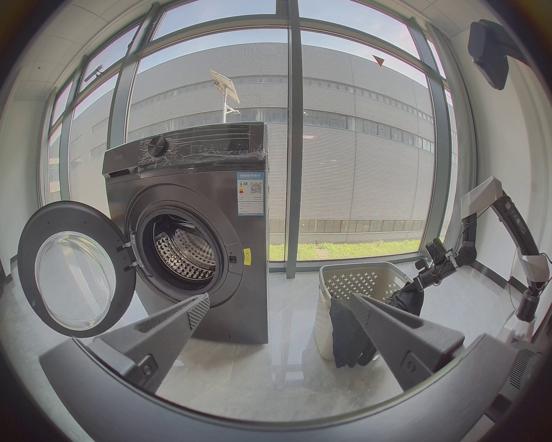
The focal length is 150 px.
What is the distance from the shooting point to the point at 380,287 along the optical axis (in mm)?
613

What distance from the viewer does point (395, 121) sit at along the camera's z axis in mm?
861

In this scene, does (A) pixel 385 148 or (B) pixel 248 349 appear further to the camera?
(A) pixel 385 148

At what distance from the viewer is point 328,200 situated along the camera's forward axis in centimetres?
104.1

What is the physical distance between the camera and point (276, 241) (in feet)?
3.628

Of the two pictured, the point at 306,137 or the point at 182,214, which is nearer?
the point at 182,214

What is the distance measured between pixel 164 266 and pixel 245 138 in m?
0.574

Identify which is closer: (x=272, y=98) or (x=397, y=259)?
(x=272, y=98)

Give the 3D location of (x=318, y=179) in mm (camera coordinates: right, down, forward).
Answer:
(290, -289, 995)

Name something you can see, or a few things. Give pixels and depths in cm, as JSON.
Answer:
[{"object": "drum", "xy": [182, 247], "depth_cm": 61.6}]

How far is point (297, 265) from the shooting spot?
1.153 metres

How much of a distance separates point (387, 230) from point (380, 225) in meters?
0.105

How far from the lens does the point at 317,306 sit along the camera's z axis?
24.05 inches

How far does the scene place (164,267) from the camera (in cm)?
51.0

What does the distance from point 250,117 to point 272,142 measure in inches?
8.95

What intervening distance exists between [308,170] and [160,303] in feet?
3.623

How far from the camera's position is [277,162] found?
94.8 centimetres

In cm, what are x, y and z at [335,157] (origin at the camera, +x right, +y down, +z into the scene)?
(41.0, -44.1, 95.0)
